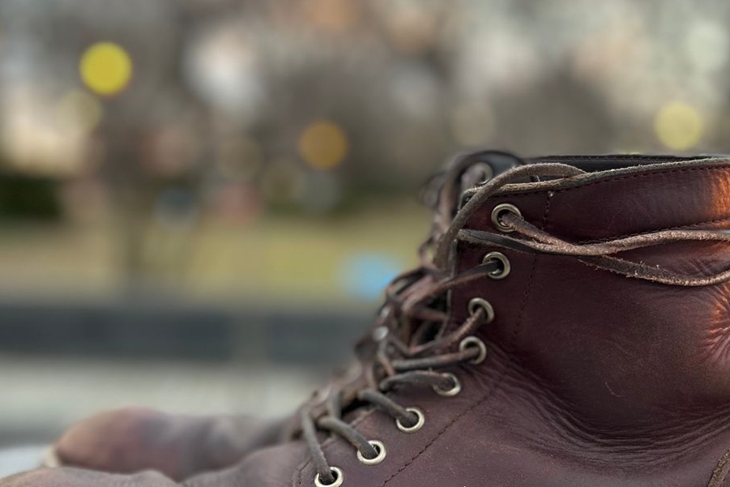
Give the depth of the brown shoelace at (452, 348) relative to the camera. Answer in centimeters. 51.2 centimeters
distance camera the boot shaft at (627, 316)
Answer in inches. 19.2 inches
